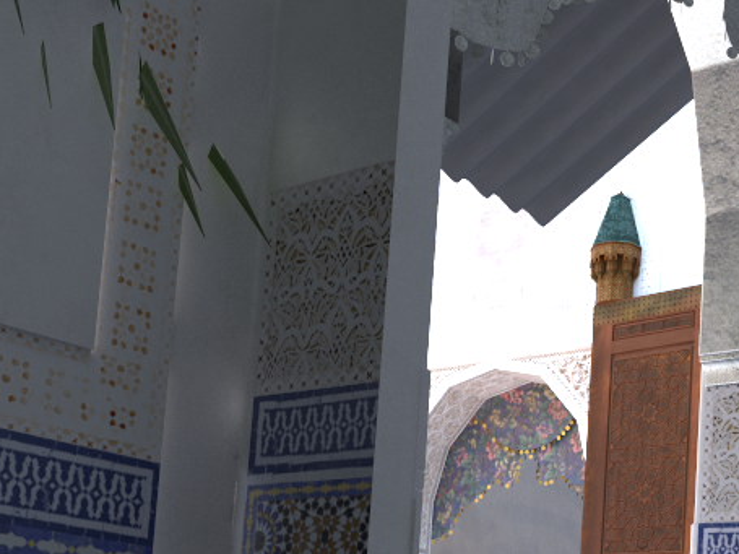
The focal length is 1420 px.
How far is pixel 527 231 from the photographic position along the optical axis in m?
5.97

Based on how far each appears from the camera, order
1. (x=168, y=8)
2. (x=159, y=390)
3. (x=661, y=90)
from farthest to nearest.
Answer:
1. (x=661, y=90)
2. (x=168, y=8)
3. (x=159, y=390)

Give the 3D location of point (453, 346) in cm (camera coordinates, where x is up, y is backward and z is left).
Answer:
(-29, -606, -36)

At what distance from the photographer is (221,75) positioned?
1803mm

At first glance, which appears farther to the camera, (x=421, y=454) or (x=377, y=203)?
(x=377, y=203)

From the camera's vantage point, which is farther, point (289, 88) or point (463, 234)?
point (463, 234)

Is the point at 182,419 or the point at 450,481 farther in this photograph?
the point at 450,481

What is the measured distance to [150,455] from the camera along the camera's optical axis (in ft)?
5.28

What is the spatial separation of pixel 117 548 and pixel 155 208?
391mm

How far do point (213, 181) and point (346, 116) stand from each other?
177mm

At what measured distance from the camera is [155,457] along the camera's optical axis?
1613 millimetres

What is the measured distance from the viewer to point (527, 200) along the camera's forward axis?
3.41m

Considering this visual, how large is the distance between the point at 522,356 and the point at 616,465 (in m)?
0.74

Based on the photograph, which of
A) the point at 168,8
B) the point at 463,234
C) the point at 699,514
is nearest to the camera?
the point at 168,8

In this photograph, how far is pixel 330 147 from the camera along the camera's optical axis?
1.76 meters

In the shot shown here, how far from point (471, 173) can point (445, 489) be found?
10.4 feet

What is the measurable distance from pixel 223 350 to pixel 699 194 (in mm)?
4004

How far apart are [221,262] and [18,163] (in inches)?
11.9

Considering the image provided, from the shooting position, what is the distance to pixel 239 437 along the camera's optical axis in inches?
68.1

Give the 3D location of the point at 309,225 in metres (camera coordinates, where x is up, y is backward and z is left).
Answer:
(0.06, -1.75, 0.07)

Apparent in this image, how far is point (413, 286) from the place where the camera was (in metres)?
1.55

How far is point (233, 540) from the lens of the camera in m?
1.69

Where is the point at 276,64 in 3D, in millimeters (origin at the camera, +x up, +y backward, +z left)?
(260, -1871, 115)
